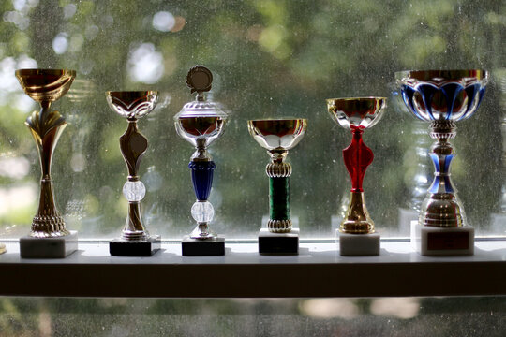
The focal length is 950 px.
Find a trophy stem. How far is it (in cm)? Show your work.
Position in the image: (46, 147)
Edge pixels: (45, 101), (48, 237)
Span in pixels = sqrt((48 - 45)**2 + (237 - 101)**2) = 136 px
Real span ~ 20.5 cm
Depth = focal length * real span / span in pixels = 950 * 20.5 / 136 = 143.2 cm
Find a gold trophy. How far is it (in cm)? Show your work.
Position in the image: (46, 144)
Edge pixels: (44, 69), (48, 256)
Span in pixels = sqrt((48 - 44)**2 + (256 - 69)**2) = 187 px
Real span ~ 28.2 cm
Depth = focal length * real span / span in pixels = 950 * 28.2 / 187 = 143.3 cm
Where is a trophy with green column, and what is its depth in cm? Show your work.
Position in the image: (278, 181)
Edge pixels: (277, 119), (279, 253)
Span in pixels = sqrt((279 - 277)**2 + (253 - 119)**2) = 134 px
Real span ~ 20.0 cm
Depth = focal length * real span / span in pixels = 950 * 20.0 / 134 = 141.8 cm
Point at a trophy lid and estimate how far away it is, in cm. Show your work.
Position in the image: (200, 101)
Edge pixels: (198, 65), (202, 116)
Span in pixels = sqrt((202 - 198)**2 + (116 - 65)**2) = 51 px
Real span ~ 7.6 cm
Depth = focal length * real span / span in pixels = 950 * 7.6 / 51 = 141.6 cm
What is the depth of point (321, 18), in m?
1.530
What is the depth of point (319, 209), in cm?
154.9
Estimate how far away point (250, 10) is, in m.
1.535
